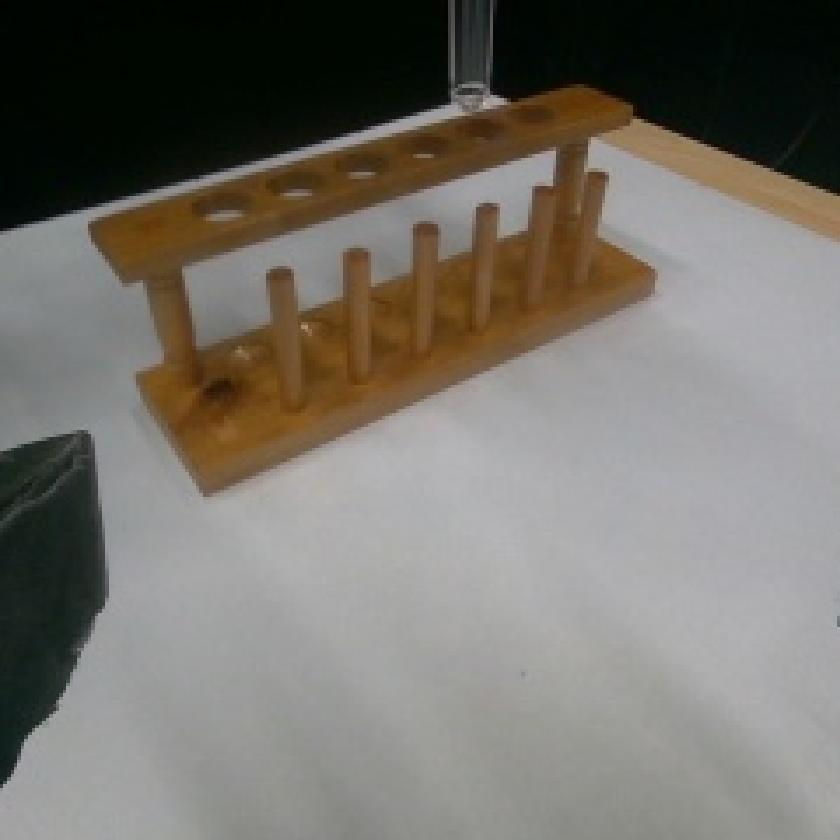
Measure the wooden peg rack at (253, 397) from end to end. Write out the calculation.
Physical size ≈ 19.6 cm
Opposite edges: (165, 352), (600, 217)
Size in pixels = sqrt((600 - 165)^2 + (352 - 217)^2) = 455 px
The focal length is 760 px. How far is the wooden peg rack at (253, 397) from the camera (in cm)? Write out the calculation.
Depth = focal length * physical size / size in pixels = 760 * 19.6 / 455 = 32.7 cm
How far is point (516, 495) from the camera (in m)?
0.28
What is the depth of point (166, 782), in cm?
20.5
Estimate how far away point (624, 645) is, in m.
0.23
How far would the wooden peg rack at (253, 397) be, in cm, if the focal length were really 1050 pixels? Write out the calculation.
Depth = focal length * physical size / size in pixels = 1050 * 19.6 / 455 = 45.2 cm
